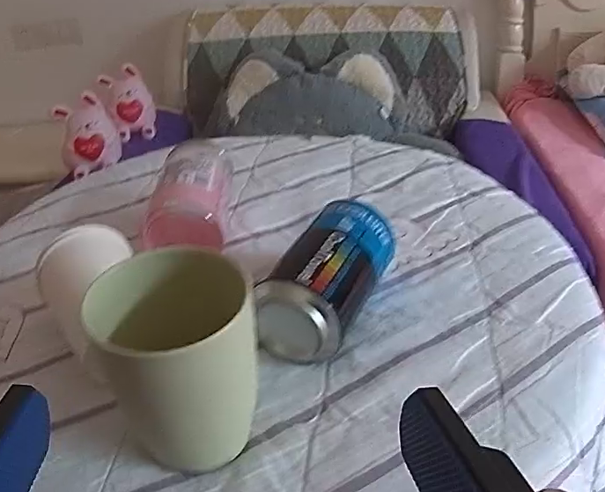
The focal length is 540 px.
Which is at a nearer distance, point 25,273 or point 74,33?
point 25,273

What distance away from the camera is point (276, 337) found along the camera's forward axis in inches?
13.17

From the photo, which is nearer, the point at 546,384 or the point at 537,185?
the point at 546,384

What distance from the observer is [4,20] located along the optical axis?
1422mm

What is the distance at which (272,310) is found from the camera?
12.79 inches

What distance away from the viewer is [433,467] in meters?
0.099

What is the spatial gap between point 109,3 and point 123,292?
4.596 ft

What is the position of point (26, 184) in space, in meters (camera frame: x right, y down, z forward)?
(-0.699, -0.162, 1.259)

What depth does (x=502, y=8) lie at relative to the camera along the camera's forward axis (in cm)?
122.4

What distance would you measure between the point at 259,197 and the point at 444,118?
0.779 meters

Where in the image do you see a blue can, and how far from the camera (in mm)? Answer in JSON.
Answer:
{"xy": [329, 281], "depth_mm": 324}

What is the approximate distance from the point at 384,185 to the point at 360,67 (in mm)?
658

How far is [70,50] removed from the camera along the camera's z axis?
1462 millimetres

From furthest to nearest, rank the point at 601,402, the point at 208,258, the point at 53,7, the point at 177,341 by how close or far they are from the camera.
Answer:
1. the point at 53,7
2. the point at 601,402
3. the point at 177,341
4. the point at 208,258

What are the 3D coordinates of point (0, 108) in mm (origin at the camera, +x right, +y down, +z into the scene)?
(-1007, -476, 1596)

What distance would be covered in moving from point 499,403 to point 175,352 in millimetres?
198

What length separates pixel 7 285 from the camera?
41.2 centimetres

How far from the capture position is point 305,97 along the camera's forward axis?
43.46 inches
